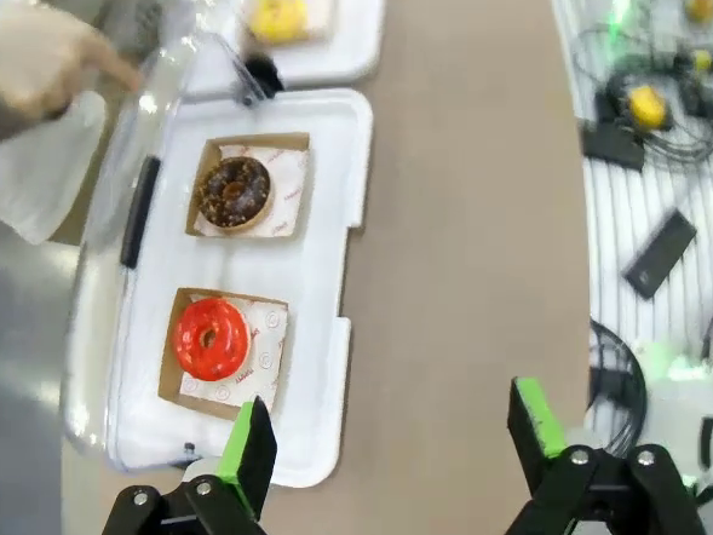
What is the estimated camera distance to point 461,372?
0.43m

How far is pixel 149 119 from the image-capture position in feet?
1.14

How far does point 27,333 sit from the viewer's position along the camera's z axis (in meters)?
1.65

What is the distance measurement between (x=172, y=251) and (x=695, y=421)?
656 mm

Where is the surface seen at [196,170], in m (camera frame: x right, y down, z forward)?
(-0.214, -0.131, 0.553)

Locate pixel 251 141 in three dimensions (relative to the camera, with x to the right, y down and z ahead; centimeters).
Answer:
(-13.1, -15.8, 52.2)

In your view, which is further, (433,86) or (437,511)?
(433,86)

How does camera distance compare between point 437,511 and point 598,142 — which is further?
point 598,142

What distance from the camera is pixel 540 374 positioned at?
0.41 metres

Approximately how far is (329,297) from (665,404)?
0.44 meters

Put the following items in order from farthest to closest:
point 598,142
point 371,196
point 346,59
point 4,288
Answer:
1. point 4,288
2. point 598,142
3. point 346,59
4. point 371,196

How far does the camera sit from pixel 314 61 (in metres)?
0.55

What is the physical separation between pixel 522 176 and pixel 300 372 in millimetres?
328

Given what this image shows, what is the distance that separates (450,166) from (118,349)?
0.39 m

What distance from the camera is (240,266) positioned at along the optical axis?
19.79 inches

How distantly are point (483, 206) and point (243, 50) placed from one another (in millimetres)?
412

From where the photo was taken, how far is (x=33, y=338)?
1.64m

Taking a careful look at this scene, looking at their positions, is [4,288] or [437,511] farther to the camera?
[4,288]

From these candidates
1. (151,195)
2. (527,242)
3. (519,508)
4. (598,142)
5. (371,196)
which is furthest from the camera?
(598,142)

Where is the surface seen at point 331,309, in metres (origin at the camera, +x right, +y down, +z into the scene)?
(-0.027, 0.044, 0.463)

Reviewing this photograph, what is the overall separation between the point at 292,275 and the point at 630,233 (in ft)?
1.60

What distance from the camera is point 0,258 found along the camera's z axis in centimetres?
180.7

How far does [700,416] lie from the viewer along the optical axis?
0.35m
